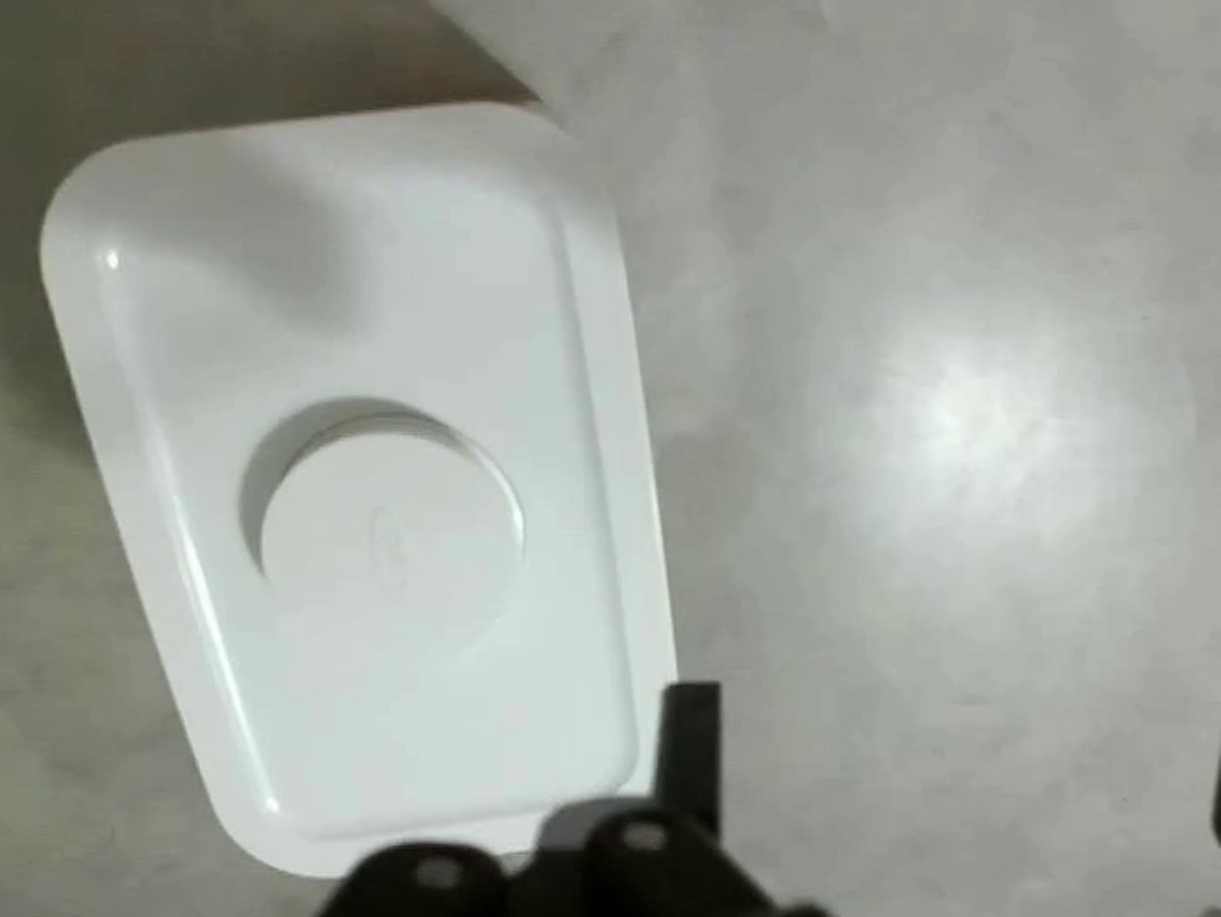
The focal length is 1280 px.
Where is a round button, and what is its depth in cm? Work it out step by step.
Location: (392, 510)
Endpoints: (278, 483), (507, 598)
Span in the image = √((507 - 278)² + (598 - 483)²) = 256 px
Physical span ≈ 4.8 cm
Depth = focal length × physical span / span in the image = 1280 × 4.8 / 256 = 24.0 cm
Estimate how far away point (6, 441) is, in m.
0.403
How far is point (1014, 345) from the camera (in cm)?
42.8
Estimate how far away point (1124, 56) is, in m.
0.391
